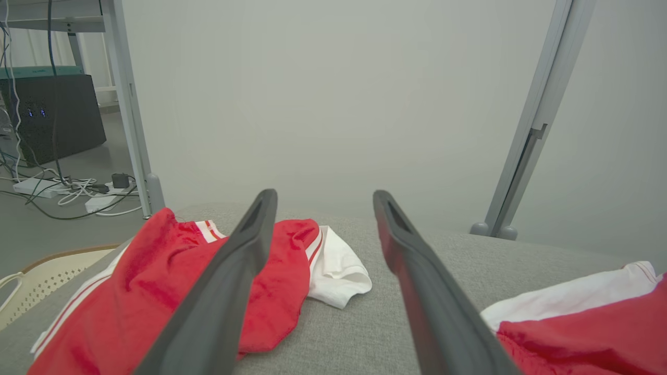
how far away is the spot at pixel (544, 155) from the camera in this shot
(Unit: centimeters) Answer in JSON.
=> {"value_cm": 56.7}
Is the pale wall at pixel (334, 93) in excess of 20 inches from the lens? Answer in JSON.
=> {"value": true}
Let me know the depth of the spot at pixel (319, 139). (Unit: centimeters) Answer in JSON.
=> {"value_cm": 65.0}
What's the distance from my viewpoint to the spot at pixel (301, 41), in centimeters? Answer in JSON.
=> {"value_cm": 57.0}
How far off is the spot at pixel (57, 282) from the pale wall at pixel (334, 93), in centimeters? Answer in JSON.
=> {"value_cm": 79.8}
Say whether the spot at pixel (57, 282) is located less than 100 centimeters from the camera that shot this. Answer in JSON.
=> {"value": true}
